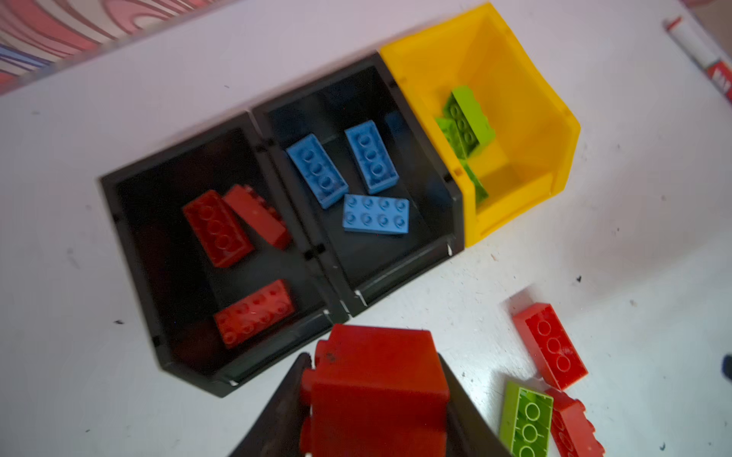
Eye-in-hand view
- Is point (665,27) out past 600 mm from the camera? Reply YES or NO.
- NO
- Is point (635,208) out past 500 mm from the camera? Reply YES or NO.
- NO
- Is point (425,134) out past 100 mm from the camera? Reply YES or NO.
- YES
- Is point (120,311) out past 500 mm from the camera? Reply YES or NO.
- NO
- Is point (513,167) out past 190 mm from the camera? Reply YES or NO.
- YES
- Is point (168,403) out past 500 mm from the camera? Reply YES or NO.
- NO
